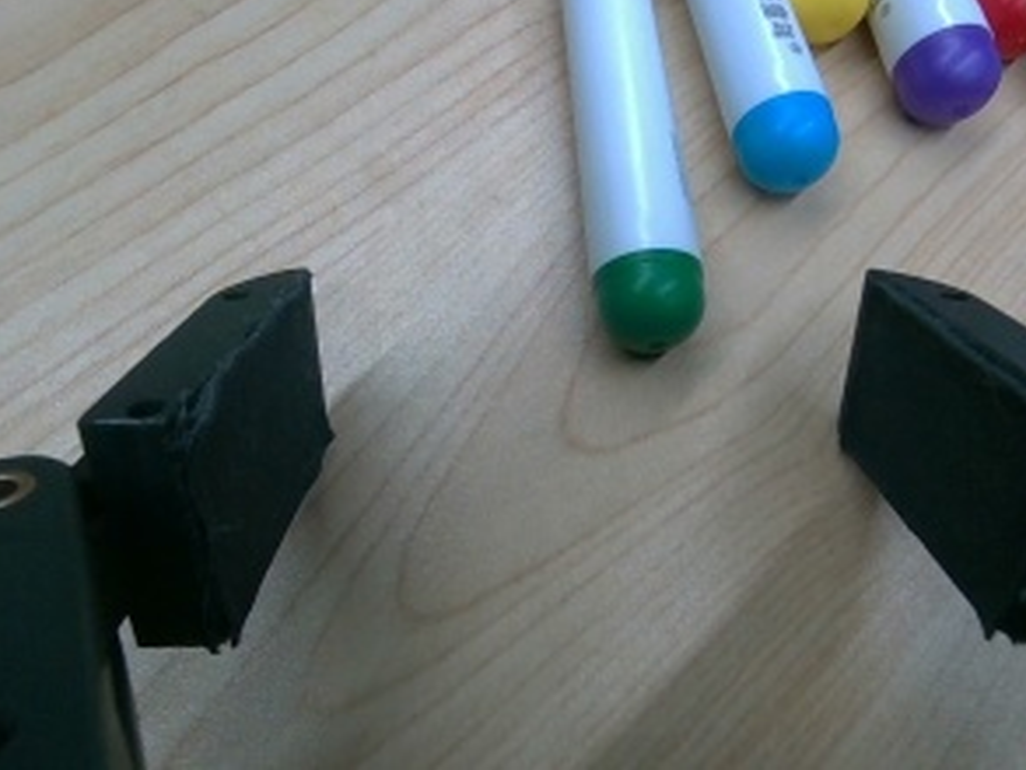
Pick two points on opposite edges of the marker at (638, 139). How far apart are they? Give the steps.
Real span: about 1.3 cm
Edge pixels: (580, 146), (674, 136)
Span in the image = sqrt((674 - 580)^2 + (146 - 136)^2) = 95 px
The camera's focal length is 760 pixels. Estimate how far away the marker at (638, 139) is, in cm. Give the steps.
Distance from the camera = focal length * real span / span in the image = 760 * 1.3 / 95 = 10.4 cm
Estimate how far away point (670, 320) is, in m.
0.10
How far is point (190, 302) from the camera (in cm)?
11.1
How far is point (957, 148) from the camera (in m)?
0.12
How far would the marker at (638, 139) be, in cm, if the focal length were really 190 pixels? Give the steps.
Distance from the camera = focal length * real span / span in the image = 190 * 1.3 / 95 = 2.6 cm
